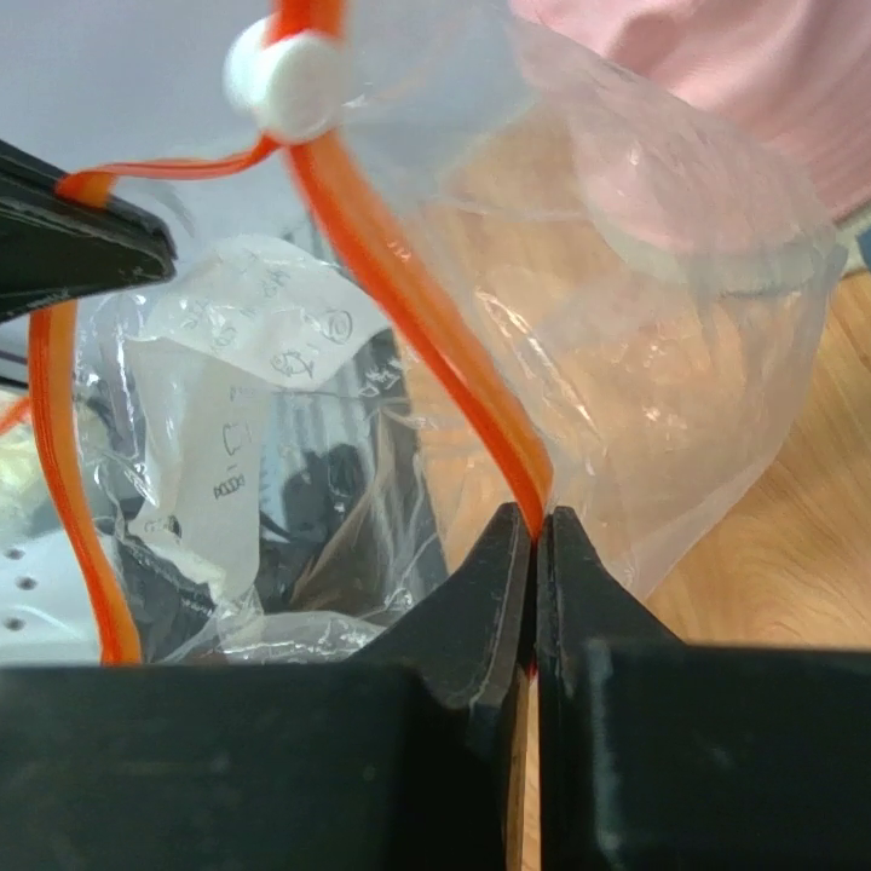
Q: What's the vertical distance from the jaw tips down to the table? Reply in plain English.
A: The fingertips are 8.9 inches off the table.
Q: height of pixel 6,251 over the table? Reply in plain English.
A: Measured up from the table, pixel 6,251 is at 11.2 inches.
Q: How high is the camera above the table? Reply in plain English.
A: The lens's height over the table is 13.6 inches.
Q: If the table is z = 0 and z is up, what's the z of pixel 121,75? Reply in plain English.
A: Pixel 121,75 is 6.6 inches above the table.
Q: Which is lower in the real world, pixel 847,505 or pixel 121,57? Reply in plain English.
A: Of pixel 847,505 and pixel 121,57, pixel 847,505 is lower.
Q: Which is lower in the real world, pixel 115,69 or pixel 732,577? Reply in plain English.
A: The one that's lower is pixel 732,577.
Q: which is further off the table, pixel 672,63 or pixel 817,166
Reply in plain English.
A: Of pixel 672,63 and pixel 817,166, pixel 672,63 is higher.
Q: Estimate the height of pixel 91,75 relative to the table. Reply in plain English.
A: Measured up from the table, pixel 91,75 is at 7.1 inches.
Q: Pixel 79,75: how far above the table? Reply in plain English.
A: Pixel 79,75 is 7.3 inches above the table.
